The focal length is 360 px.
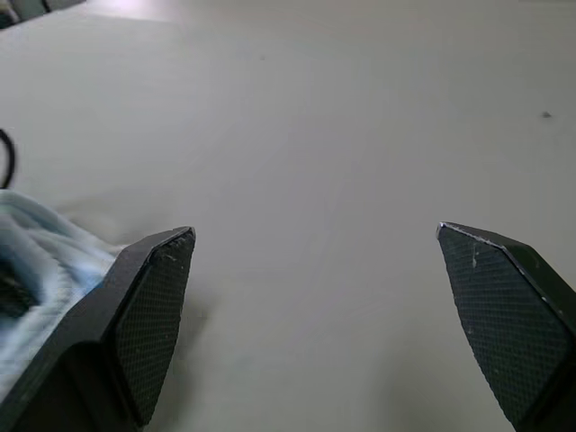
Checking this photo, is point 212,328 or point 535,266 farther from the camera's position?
point 212,328

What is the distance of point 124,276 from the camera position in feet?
0.223

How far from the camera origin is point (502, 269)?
0.243ft

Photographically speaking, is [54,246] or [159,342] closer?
[159,342]

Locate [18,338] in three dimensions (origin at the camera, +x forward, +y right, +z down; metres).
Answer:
(0.122, -0.092, 0.043)

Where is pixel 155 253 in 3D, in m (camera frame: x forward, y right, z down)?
(0.075, -0.027, 0.008)

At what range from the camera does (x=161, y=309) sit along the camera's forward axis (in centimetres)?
7.7

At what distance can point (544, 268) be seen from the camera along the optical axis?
6.9 cm

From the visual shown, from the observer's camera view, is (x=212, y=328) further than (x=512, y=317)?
Yes

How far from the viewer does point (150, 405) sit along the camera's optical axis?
0.071 metres

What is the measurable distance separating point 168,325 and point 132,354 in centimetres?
1.8

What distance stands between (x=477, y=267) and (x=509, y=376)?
0.94 inches

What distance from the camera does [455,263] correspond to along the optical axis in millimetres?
94

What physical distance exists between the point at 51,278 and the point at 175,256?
0.095 m

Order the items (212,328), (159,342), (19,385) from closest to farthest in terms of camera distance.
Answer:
(19,385) < (159,342) < (212,328)

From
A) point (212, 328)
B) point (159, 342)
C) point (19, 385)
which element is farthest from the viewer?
point (212, 328)

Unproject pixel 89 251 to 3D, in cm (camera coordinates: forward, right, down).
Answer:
(16.3, -9.0, 1.7)

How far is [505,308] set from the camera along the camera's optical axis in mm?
73

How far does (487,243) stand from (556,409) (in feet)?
0.108

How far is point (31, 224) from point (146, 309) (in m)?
0.133

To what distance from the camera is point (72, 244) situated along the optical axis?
0.542 feet

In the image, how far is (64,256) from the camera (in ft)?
0.516
